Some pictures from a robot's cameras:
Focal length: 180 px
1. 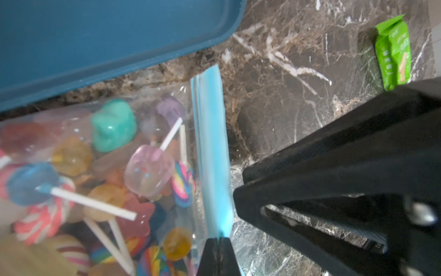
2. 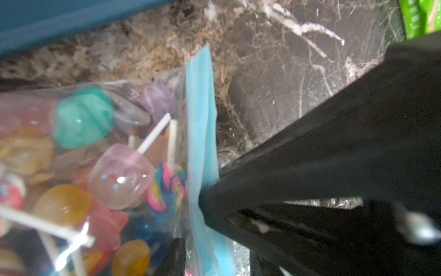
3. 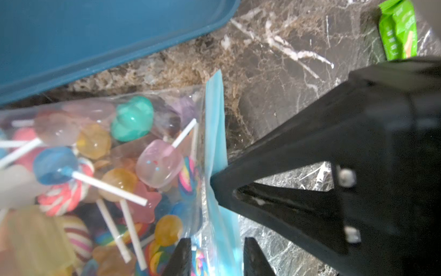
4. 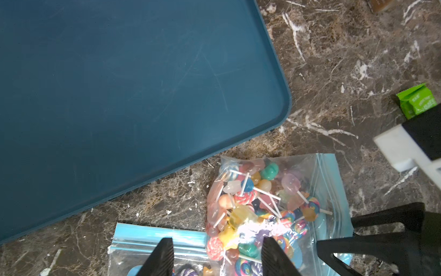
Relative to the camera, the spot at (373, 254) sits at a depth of 138 millimeters.
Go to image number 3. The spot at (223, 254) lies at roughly 113 millimeters from the camera.
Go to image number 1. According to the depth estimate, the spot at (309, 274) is 171 millimeters from the camera.
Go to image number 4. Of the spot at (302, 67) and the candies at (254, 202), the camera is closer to the candies at (254, 202).
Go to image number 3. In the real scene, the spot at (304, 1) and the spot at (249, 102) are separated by 102 millimeters, point to point.
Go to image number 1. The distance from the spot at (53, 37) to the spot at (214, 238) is 115 millimeters.
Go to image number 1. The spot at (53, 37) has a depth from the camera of 80 millimeters.
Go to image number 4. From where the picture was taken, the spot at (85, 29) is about 203 millimeters away.
